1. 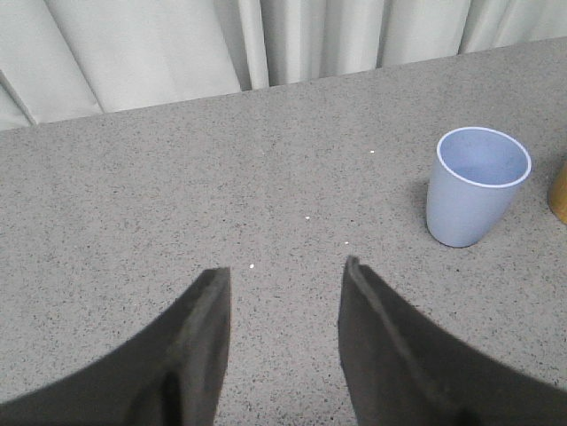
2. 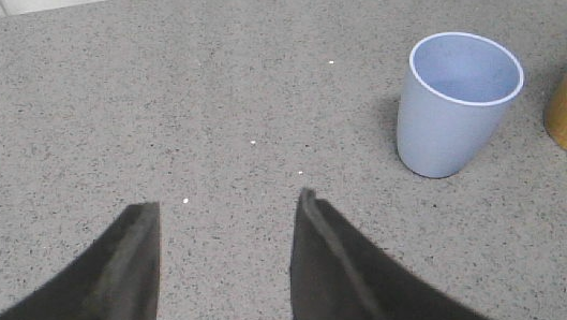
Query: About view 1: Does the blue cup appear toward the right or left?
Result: right
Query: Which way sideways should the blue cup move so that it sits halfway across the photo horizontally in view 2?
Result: left
